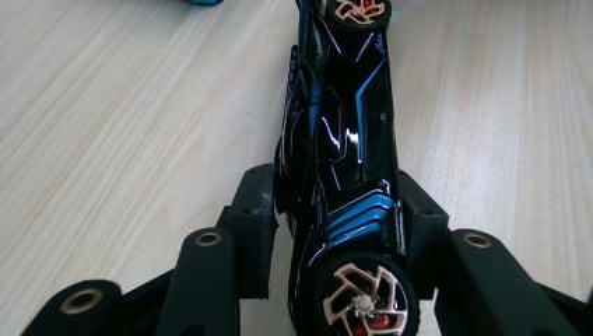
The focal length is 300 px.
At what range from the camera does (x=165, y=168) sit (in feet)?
0.507

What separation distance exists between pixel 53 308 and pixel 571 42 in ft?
0.799

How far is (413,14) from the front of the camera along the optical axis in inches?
7.32

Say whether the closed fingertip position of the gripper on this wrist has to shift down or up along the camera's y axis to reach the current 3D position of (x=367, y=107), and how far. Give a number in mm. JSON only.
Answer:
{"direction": "up", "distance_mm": 24}

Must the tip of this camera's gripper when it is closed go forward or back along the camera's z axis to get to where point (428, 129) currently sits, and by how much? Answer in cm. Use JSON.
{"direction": "forward", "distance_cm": 3.8}

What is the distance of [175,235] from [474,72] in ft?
0.576

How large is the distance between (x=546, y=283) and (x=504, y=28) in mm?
140

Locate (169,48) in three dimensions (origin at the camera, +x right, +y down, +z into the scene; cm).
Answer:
(-8.0, -7.6, 19.1)

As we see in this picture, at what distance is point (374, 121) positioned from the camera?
8.2 centimetres

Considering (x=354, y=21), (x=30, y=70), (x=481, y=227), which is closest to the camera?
(x=354, y=21)

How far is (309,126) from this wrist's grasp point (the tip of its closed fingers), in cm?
3.5

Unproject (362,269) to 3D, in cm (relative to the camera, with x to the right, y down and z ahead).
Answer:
(1.5, 2.3, 6.8)

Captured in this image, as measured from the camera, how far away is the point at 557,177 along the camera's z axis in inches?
5.33

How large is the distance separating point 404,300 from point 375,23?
7.4cm

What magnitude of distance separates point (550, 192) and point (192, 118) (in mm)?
177

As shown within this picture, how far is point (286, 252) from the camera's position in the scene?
4.74 inches

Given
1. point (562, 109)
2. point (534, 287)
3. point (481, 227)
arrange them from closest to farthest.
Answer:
point (534, 287)
point (481, 227)
point (562, 109)

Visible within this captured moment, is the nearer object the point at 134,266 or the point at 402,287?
the point at 402,287

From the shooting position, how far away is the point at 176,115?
0.168 meters

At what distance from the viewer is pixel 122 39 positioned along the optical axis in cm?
19.8

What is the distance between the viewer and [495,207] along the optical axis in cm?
13.2

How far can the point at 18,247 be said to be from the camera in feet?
0.470

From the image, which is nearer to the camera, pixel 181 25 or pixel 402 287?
pixel 402 287

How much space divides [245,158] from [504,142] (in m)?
0.126

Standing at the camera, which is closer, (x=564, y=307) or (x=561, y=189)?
(x=564, y=307)

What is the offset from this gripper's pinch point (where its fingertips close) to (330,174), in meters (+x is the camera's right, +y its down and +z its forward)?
(-0.001, -0.006, -0.034)

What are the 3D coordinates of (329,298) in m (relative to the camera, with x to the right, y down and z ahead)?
(0.007, 0.029, 0.067)
